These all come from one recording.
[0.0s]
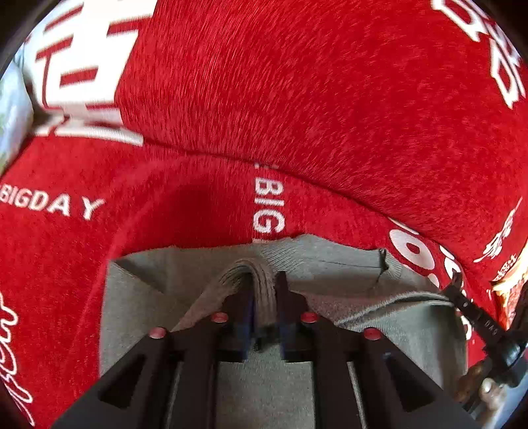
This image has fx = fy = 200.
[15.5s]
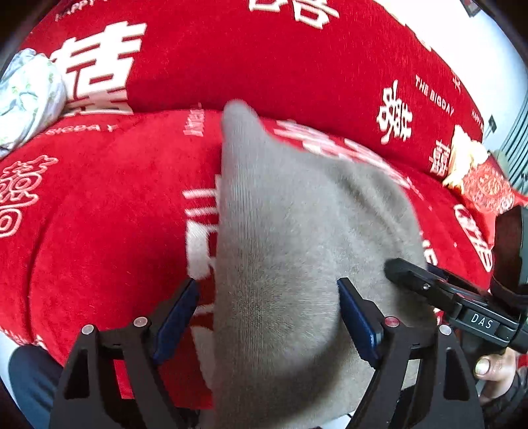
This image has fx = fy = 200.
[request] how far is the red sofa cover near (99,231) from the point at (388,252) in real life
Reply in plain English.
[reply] Roughly 26.4 centimetres.
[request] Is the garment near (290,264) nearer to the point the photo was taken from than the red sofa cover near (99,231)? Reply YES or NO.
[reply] YES
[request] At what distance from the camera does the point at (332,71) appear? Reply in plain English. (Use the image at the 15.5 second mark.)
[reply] About 37.7 centimetres.
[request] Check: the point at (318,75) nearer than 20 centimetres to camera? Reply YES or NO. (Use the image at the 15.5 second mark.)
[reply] NO
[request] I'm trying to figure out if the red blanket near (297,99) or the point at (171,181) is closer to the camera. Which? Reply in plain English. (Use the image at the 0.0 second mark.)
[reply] Closer: the red blanket near (297,99)
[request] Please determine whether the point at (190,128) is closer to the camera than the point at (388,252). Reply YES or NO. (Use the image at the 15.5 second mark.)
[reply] NO
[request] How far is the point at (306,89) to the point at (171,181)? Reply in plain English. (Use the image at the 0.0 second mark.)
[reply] Best guess: 16.7 centimetres.
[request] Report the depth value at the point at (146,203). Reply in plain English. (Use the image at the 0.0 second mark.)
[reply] Depth: 18.9 centimetres.
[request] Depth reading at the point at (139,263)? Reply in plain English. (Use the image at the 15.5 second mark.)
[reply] 14.4 centimetres from the camera.
